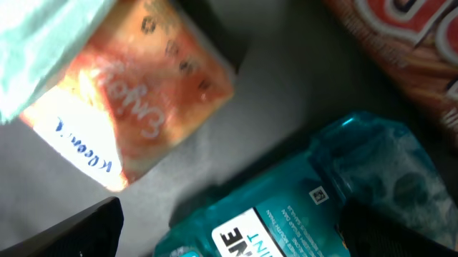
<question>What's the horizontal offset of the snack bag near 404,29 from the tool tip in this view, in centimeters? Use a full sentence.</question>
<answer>Measured left/right from the fingertips, the snack bag near 404,29 sits 6.0 centimeters to the right.</answer>
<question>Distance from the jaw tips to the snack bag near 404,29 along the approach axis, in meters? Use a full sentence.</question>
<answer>Moving straight along its axis, the tool tip reaches the level of the snack bag near 404,29 after 0.015 meters.</answer>
